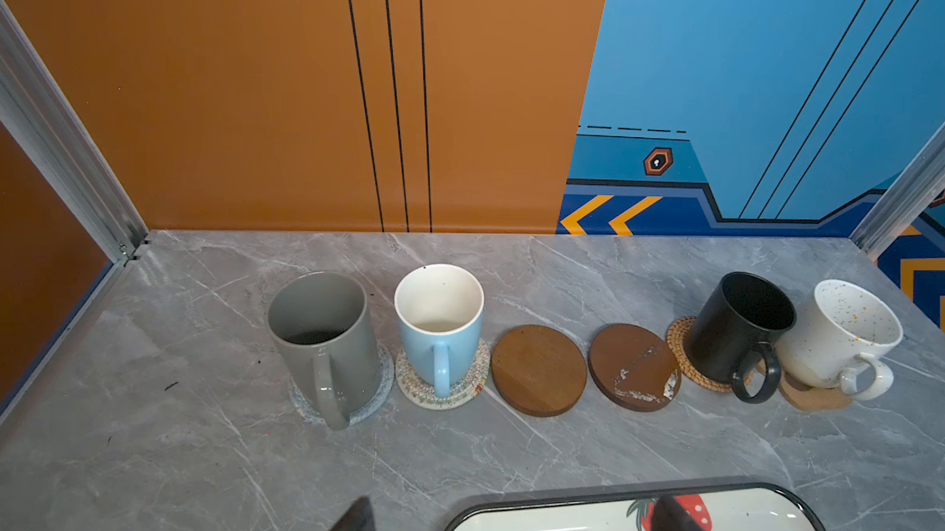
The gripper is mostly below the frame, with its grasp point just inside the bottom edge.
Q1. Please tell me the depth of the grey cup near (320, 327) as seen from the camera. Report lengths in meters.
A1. 0.391

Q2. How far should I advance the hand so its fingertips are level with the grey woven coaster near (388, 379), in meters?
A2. 0.285

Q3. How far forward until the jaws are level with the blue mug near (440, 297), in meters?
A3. 0.311

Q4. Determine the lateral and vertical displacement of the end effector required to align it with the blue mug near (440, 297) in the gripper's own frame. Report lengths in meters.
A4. 0.074 to the left, 0.104 down

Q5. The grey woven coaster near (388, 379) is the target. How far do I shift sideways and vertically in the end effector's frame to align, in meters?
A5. 0.131 to the left, 0.183 down

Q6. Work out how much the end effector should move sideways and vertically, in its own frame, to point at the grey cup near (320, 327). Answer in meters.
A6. 0.185 to the left, 0.116 down

